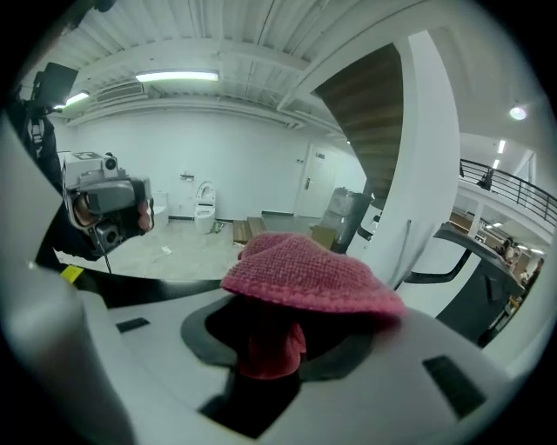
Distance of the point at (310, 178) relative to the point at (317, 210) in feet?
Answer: 3.4 ft
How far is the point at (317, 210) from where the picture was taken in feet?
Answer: 12.9 ft
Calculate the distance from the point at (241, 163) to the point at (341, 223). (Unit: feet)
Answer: 7.9 ft
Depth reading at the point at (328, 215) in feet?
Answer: 7.3 ft
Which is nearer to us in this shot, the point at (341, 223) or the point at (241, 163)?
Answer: the point at (341, 223)
